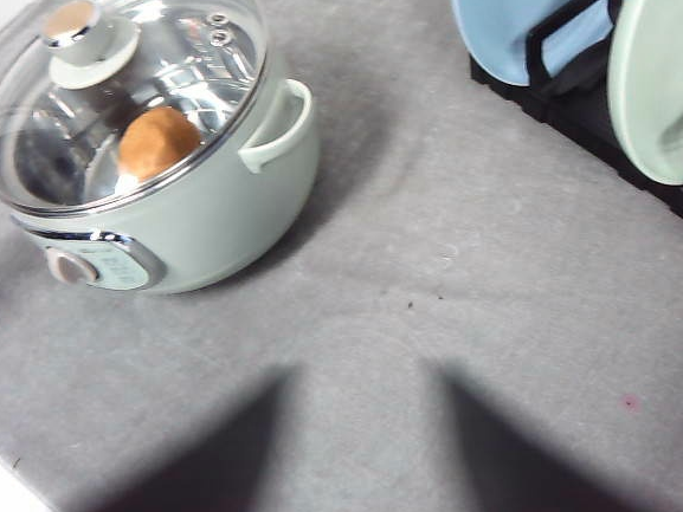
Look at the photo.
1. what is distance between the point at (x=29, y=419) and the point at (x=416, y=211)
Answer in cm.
36.2 cm
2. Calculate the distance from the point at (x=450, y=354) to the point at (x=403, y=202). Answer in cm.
14.4 cm
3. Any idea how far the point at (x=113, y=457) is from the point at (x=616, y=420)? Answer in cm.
35.6 cm
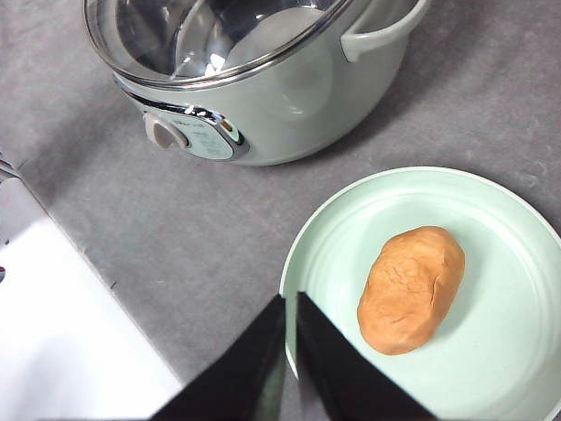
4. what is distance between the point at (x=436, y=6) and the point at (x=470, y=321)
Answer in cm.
28.7 cm
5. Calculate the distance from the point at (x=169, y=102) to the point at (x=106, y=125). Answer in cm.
22.1 cm
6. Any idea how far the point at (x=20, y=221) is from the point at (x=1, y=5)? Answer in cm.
39.5 cm
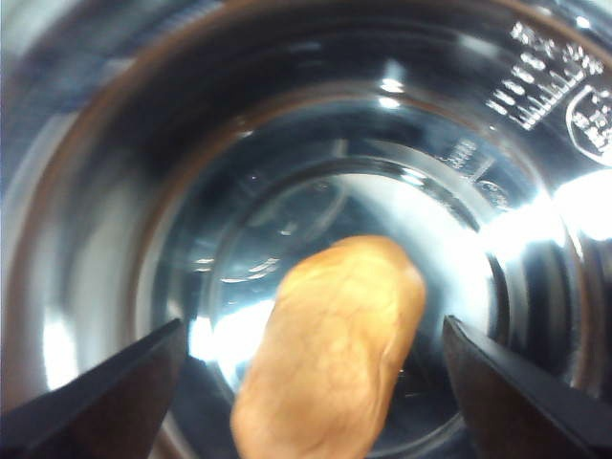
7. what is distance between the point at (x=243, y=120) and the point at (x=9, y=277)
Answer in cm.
10.2 cm
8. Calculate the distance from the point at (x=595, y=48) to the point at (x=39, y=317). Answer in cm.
18.5 cm
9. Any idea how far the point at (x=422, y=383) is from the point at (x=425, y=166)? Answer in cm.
9.7 cm
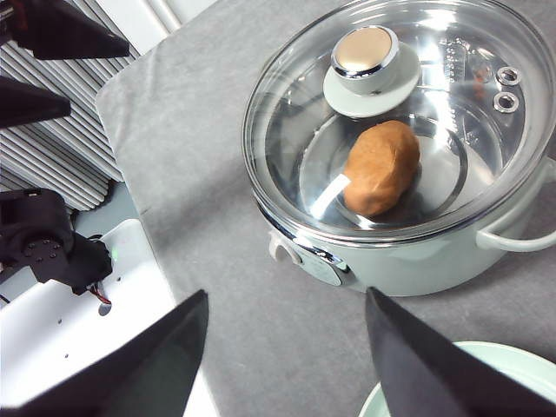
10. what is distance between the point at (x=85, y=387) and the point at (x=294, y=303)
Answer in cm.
34.6 cm
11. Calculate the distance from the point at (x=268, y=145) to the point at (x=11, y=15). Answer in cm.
20.7 cm
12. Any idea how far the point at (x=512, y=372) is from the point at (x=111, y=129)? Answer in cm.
63.5 cm
